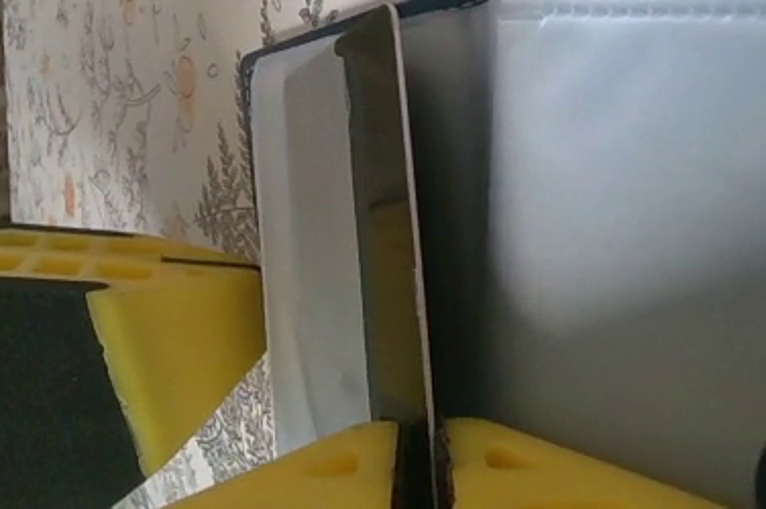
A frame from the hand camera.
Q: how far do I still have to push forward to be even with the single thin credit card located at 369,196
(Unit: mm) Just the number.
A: 24
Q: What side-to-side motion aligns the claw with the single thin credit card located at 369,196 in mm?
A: 7 left
